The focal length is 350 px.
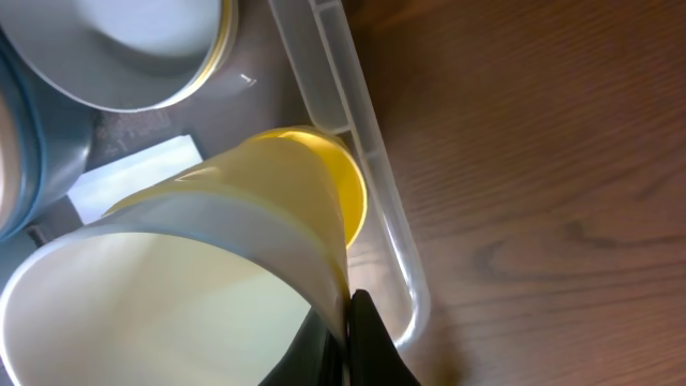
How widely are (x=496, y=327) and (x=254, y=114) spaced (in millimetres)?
270

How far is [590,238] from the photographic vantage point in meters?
0.269

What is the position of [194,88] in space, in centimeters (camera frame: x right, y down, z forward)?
(-8.0, -5.7, 19.1)

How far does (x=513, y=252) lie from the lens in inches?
10.96

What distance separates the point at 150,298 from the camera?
11.8 cm

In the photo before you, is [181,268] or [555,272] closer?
[181,268]

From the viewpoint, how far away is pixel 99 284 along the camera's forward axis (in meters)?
0.102

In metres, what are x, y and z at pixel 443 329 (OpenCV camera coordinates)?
(0.092, 0.123, 0.308)

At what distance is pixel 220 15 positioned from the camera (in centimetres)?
17.1

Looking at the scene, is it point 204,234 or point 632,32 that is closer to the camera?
point 204,234

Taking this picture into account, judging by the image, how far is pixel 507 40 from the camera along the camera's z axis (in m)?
0.229

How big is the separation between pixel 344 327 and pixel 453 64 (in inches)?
8.35

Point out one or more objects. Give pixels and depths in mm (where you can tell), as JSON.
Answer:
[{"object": "cream cup", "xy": [194, 269], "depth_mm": 133}, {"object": "container wall", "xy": [364, 140]}, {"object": "yellow cup", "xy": [334, 186]}]

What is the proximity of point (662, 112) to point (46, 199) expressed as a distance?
414mm

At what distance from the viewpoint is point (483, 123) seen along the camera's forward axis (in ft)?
0.812

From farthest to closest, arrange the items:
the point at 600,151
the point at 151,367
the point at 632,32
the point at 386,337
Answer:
the point at 600,151 > the point at 632,32 > the point at 151,367 > the point at 386,337

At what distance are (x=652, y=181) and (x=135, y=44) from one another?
371mm

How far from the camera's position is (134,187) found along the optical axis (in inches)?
10.97
